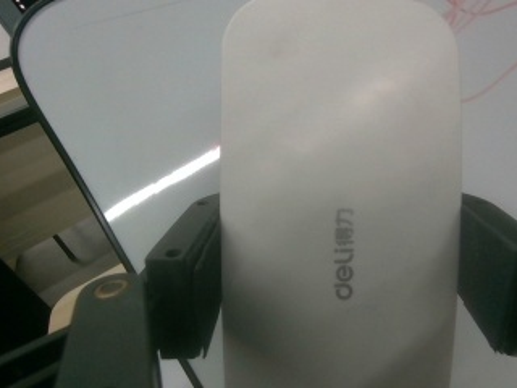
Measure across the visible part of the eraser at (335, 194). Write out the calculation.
Actual size ≈ 6.0 cm
Edges: (220, 194), (459, 194)
Apparent size = 459 - 220 = 239 px
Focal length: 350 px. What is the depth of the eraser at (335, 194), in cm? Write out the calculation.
Depth = focal length * actual size / apparent size = 350 * 6.0 / 239 = 8.8 cm
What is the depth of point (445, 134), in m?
0.088
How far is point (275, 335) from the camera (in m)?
0.089
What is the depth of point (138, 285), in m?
0.066
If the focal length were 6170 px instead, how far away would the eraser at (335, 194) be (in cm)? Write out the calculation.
Depth = focal length * actual size / apparent size = 6170 * 6.0 / 239 = 154.9 cm
